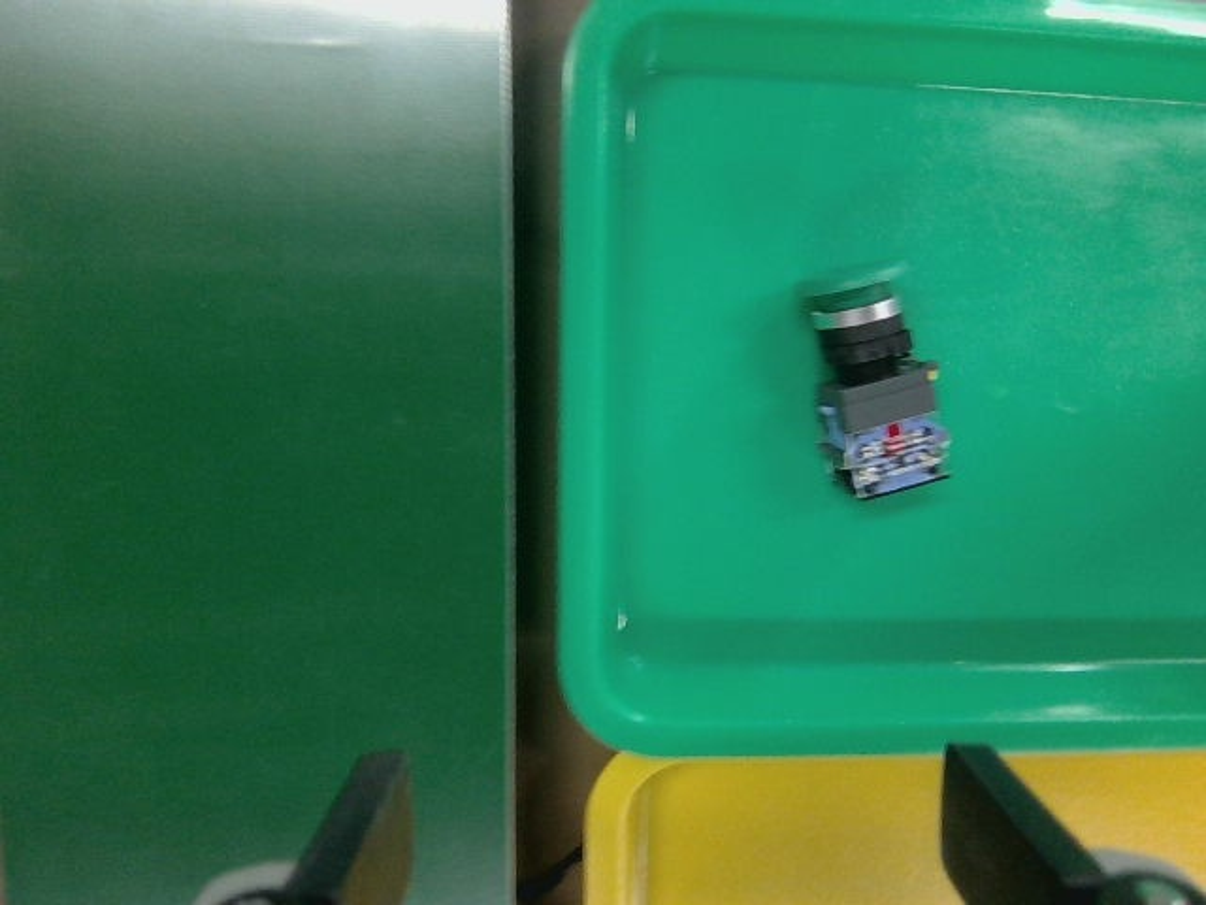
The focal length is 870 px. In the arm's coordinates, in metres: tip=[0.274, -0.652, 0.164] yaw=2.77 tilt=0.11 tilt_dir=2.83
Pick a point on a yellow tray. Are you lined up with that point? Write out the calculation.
Yellow tray: at (805, 830)
Going straight down, the gripper lands at: (601, 591)
Error right in the picture ≈ 0.082 m
Error up in the picture ≈ -0.106 m
Picture right, in the arm's axes = (cos(yaw), sin(yaw)) = (cos(2.77), sin(2.77)) = (-0.932, 0.363)
Picture up, in the arm's axes = (-sin(yaw), cos(yaw)) = (-0.363, -0.932)
Move = error right · picture right + error up · picture up = 0.082 · (-0.932, 0.363) + (-0.106) · (-0.363, -0.932) = (-0.038, 0.129) m
Goal = tip + move = (0.274, -0.652) + (-0.038, 0.129) = (0.236, -0.523) m
Length of the move = √((-0.038)² + 0.129²) = 0.134 m
Lined up (within 0.02 m)? 0.134 ≥ 0.02, so no
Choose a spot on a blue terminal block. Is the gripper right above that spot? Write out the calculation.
Blue terminal block: at (886, 442)
Going straight down, the gripper lands at: (601, 591)
Error right in the picture ≈ 0.096 m
Error up in the picture ≈ 0.049 m
Picture right, in the arm's axes = (cos(yaw), sin(yaw)) = (cos(2.77), sin(2.77)) = (-0.932, 0.363)
Picture up, in the arm's axes = (-sin(yaw), cos(yaw)) = (-0.363, -0.932)
Move = error right · picture right + error up · picture up = 0.096 · (-0.932, 0.363) + 0.049 · (-0.363, -0.932) = (-0.107, -0.011) m
Goal = tip + move = (0.274, -0.652) + (-0.107, -0.011) = (0.167, -0.663) m
Length of the move = √((-0.107)² + (-0.011)²) = 0.108 m
Lined up (within 0.02 m)? 0.108 ≥ 0.02, so no
